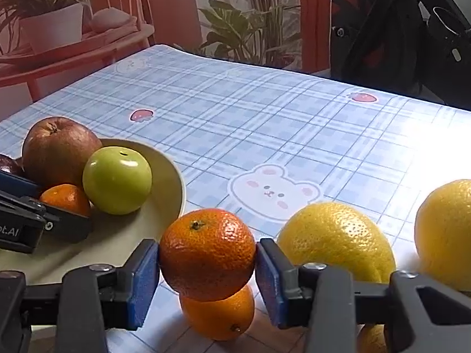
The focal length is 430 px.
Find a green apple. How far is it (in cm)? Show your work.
Pixel: (118, 173)
Edges: (83, 180), (151, 180)
Span in pixels = 151 - 83 = 68 px
Physical span ≈ 4.5 cm
Depth = focal length * physical span / span in pixels = 430 * 4.5 / 68 = 28.5 cm
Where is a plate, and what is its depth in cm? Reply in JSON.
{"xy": [115, 236], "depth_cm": 27.0}
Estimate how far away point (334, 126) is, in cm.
35.4
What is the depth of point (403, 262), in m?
0.22
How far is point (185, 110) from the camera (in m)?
0.43
